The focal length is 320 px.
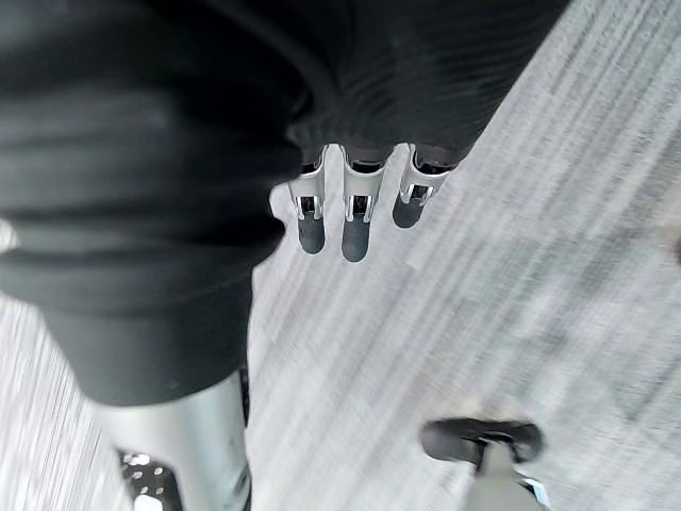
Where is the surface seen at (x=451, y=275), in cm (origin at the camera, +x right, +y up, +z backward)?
(20.7, -0.8, -54.6)

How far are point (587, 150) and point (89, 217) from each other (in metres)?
0.60

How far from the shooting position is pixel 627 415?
0.45m

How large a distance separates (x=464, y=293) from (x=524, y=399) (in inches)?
7.40

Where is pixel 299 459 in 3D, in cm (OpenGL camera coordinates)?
(-7.5, -44.6, -75.6)

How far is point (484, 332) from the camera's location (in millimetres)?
526

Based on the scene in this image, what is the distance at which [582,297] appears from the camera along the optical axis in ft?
1.54

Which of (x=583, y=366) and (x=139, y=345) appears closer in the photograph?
(x=139, y=345)

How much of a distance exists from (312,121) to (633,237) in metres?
0.56

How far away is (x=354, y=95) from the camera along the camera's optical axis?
0.235 ft

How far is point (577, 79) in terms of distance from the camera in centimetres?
45.2

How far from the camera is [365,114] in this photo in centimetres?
7.8

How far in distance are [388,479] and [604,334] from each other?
45.8 centimetres

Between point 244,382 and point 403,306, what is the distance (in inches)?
21.48

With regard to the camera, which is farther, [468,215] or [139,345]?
[468,215]

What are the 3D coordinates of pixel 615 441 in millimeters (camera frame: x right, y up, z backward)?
(417, -249, -459)

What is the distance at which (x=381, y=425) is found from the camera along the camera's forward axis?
63.0 cm

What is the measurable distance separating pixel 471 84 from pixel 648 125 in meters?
0.55

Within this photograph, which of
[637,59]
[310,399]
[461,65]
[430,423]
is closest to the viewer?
[461,65]

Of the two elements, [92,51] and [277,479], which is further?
[277,479]

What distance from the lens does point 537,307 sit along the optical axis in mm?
492

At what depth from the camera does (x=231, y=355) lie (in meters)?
0.06

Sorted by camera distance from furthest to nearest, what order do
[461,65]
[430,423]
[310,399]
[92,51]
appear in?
1. [310,399]
2. [430,423]
3. [461,65]
4. [92,51]
